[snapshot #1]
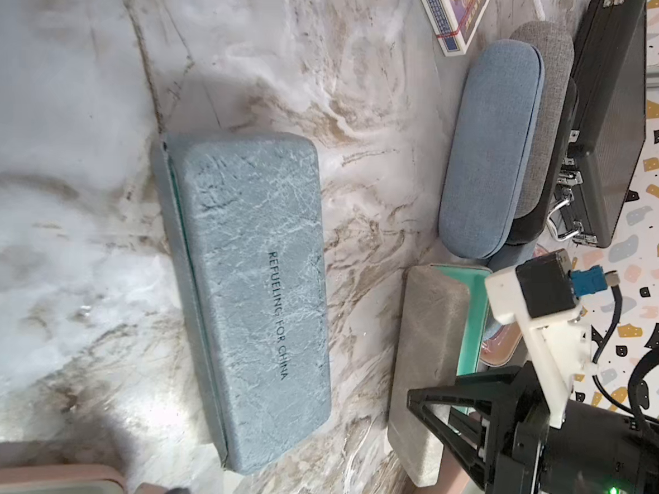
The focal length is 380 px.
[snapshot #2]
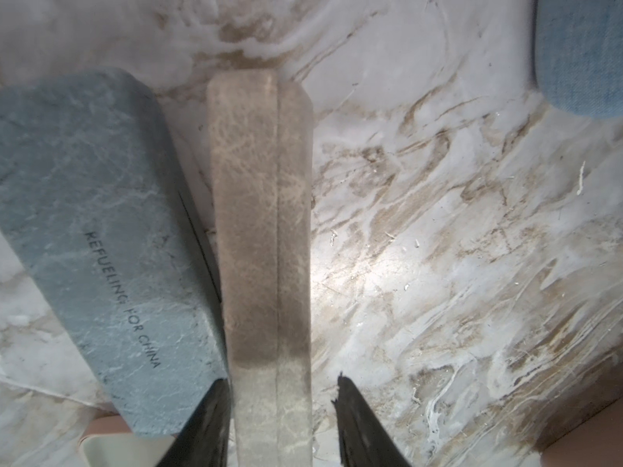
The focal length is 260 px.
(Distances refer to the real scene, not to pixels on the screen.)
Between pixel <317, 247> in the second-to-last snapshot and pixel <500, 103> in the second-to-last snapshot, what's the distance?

I get 20.2 cm.

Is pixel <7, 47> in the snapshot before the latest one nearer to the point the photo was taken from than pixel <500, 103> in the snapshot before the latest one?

Yes

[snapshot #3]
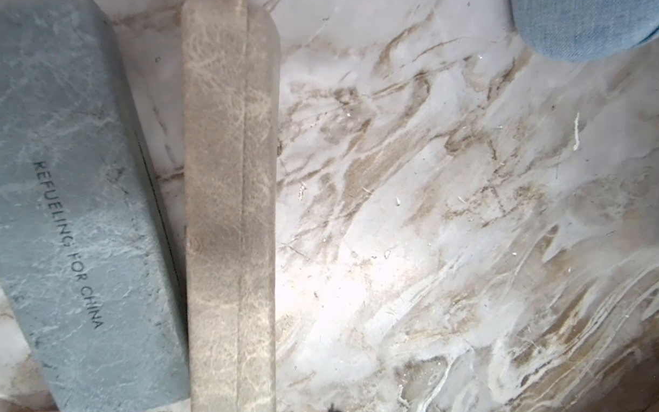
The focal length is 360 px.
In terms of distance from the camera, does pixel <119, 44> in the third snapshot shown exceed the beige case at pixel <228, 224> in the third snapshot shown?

Yes

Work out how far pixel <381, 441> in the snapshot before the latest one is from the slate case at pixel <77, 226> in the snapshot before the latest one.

I get 11.9 cm.

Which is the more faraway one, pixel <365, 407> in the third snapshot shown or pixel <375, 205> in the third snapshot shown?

pixel <365, 407> in the third snapshot shown

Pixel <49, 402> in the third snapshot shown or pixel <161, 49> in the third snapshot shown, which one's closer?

The nearer one is pixel <161, 49> in the third snapshot shown.

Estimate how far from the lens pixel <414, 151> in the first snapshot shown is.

Roughly 29.3 cm from the viewpoint.

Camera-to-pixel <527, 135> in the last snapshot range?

Looks like 21.0 cm.

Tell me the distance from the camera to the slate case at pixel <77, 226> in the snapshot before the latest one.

The depth is 9.0 cm.

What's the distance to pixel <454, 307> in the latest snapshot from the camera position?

22.9 cm from the camera.

